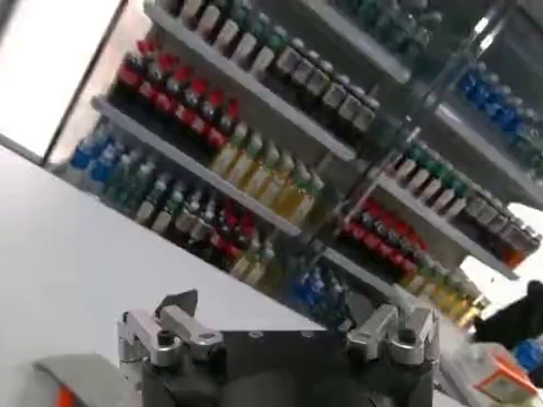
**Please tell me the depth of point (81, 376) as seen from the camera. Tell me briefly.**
The distance from the camera to point (81, 376) is 0.30 metres.

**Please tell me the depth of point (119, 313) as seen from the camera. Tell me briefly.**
The distance from the camera to point (119, 313) is 0.40 metres.

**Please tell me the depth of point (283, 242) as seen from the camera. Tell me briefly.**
The distance from the camera to point (283, 242) is 1.50 metres.

